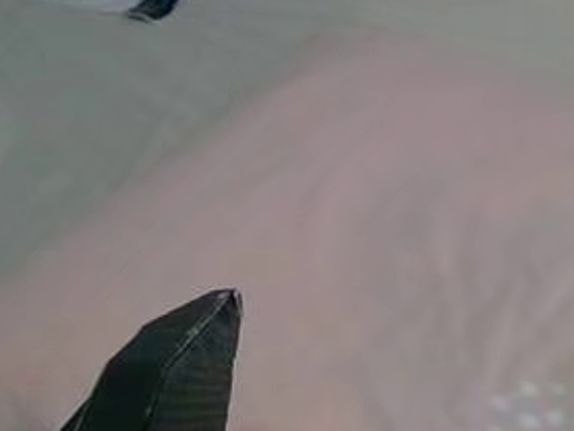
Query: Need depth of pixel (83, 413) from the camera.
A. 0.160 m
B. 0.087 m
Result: B
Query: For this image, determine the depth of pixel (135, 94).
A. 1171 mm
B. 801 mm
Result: B
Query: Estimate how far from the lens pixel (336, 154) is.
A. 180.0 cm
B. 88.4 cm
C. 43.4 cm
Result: C
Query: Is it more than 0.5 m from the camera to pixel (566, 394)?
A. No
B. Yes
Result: A
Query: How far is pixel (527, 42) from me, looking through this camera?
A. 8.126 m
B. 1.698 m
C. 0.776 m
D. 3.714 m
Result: C
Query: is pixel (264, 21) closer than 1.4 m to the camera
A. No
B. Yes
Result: B
